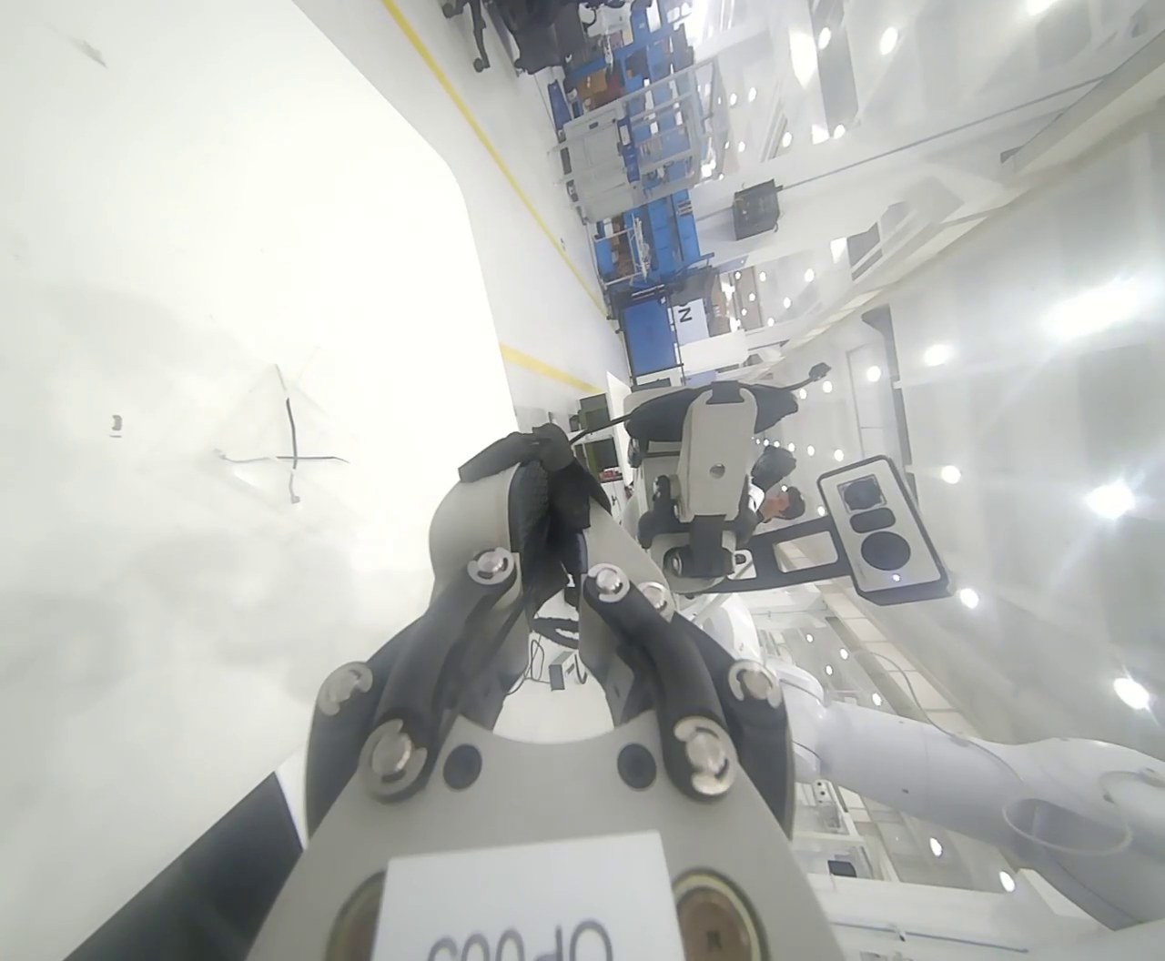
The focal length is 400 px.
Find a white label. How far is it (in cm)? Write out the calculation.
Location: (592, 899)
Edges: (383, 896), (672, 896)
Apparent span = 672 - 383 = 289 px
True span ≈ 3.4 cm
Depth = focal length × true span / apparent span = 400 × 3.4 / 289 = 4.7 cm
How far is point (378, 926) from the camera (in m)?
0.046
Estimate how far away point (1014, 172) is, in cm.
381.2
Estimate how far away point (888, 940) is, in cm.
423.2
